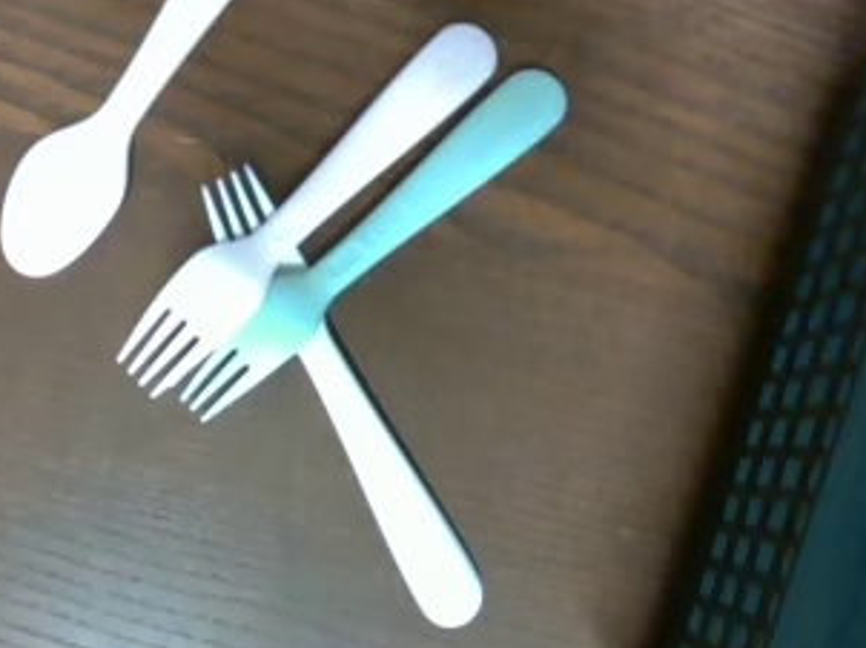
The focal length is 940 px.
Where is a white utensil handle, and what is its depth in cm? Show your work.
Pixel: (422, 537)
Edge pixels: (319, 331), (465, 624)
Size in the image = sqrt((465 - 319)**2 + (624 - 331)**2) = 327 px
Real size ~ 10.7 cm
Depth = focal length * real size / size in the image = 940 * 10.7 / 327 = 30.8 cm
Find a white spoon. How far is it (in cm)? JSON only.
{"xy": [64, 193], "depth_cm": 29.5}
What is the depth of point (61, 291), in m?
0.298
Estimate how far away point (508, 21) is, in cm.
30.6
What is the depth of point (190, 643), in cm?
30.2
